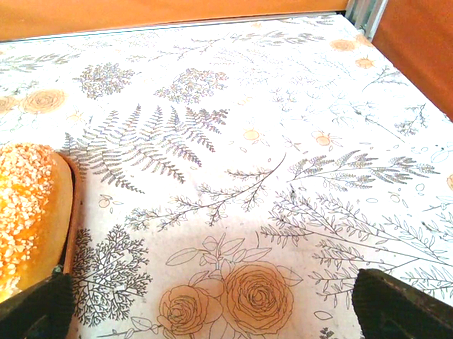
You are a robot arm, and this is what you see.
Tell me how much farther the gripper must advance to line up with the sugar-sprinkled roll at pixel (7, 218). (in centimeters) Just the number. 4.3
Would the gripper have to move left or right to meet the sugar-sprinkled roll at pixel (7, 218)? left
